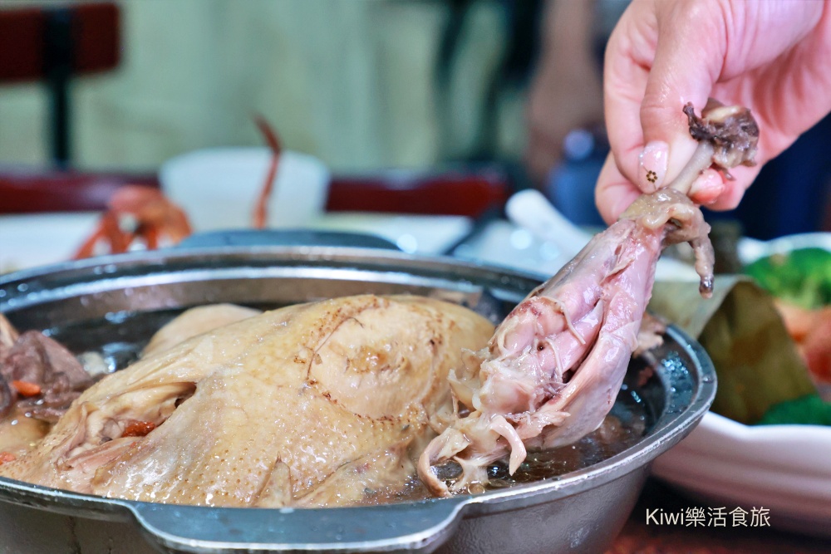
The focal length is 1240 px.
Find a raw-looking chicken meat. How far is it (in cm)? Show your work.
Location: (581, 324)
Edges: (438, 493), (750, 118)
Size in the image = √((750 − 438)² + (493 − 118)²) = 488 px
Actual size ≈ 15.1 cm
Depth = focal length × actual size ÷ size in the image = 1240 × 15.1 ÷ 488 = 38.4 cm
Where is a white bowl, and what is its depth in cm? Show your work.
Location: (242, 184)
Edges: (162, 184), (326, 191)
Size in the image = √((326 − 162)² + (191 − 184)²) = 164 px
Actual size ≈ 11.1 cm
Depth = focal length × actual size ÷ size in the image = 1240 × 11.1 ÷ 164 = 83.9 cm
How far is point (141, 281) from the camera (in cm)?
50.6
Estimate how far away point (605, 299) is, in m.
0.39
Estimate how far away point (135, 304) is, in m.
0.51
